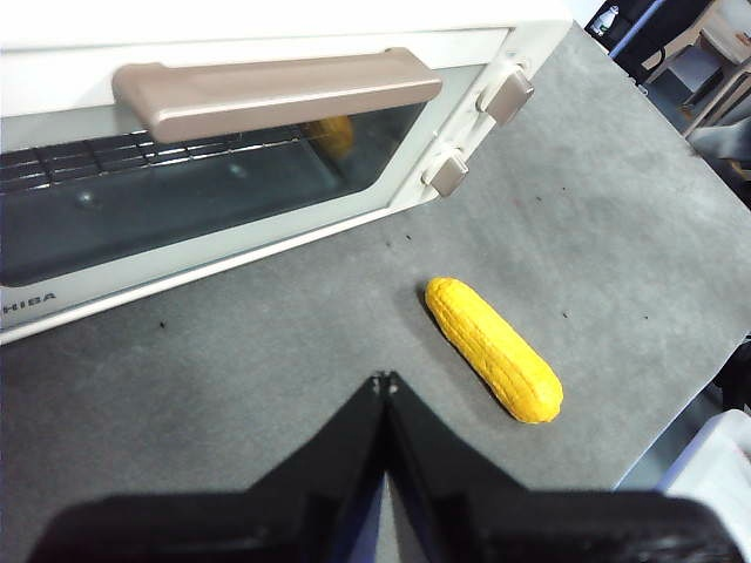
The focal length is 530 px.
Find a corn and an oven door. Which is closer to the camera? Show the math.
Corn: pixel (493, 347), depth ≈ 39.5 cm
Oven door: pixel (200, 188), depth ≈ 32.3 cm
Compare the depths: 32.3 < 39.5
Answer: oven door
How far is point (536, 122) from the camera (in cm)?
67.2
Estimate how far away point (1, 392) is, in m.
0.277
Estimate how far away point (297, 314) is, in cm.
37.7
